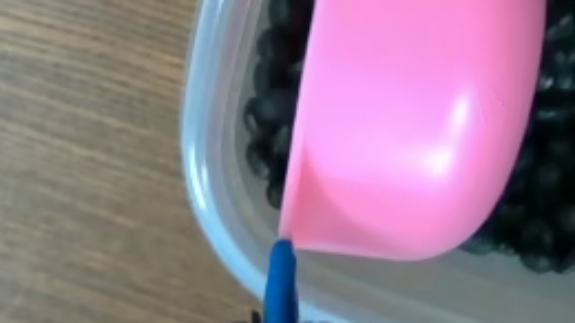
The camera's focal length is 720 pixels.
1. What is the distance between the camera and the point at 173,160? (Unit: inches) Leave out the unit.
8.6
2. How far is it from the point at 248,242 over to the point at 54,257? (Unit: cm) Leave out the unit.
10.6
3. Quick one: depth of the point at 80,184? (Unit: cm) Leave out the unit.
22.1
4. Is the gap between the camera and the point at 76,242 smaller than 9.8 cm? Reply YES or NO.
NO.
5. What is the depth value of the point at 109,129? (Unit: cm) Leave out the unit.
21.6
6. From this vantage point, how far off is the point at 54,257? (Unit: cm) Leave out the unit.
22.9
